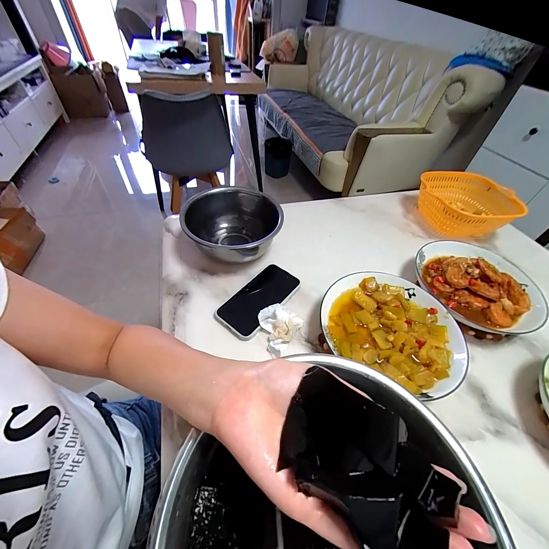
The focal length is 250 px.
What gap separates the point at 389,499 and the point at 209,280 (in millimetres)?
377

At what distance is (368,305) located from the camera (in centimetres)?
38.8

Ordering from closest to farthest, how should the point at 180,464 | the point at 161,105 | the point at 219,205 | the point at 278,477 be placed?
1. the point at 278,477
2. the point at 180,464
3. the point at 219,205
4. the point at 161,105

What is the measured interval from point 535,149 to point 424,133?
536mm

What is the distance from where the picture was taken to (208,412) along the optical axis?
16.7 cm

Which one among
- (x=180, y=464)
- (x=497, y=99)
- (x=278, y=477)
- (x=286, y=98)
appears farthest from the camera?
(x=286, y=98)

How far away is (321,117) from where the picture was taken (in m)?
2.07

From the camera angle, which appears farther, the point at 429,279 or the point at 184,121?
the point at 184,121

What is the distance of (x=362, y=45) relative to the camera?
187.3 cm

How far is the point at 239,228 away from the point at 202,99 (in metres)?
0.83

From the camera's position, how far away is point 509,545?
7.06 inches

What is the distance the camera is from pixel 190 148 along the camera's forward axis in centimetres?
115.6

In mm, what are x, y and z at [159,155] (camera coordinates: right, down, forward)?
(-572, -591, 1236)

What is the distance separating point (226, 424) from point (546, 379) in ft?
1.40

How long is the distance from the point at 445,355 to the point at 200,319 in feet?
1.16

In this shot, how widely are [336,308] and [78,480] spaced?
34.7 cm

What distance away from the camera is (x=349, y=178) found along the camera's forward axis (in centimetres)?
169.5

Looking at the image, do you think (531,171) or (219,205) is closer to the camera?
(219,205)

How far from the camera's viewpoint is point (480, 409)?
0.33 metres

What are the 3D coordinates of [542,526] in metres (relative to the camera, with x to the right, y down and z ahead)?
(0.274, 0.258, 0.254)

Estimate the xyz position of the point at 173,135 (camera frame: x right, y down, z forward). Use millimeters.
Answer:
(-443, -612, 1091)

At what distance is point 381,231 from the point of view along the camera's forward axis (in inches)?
22.02

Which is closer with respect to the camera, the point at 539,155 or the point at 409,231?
the point at 409,231
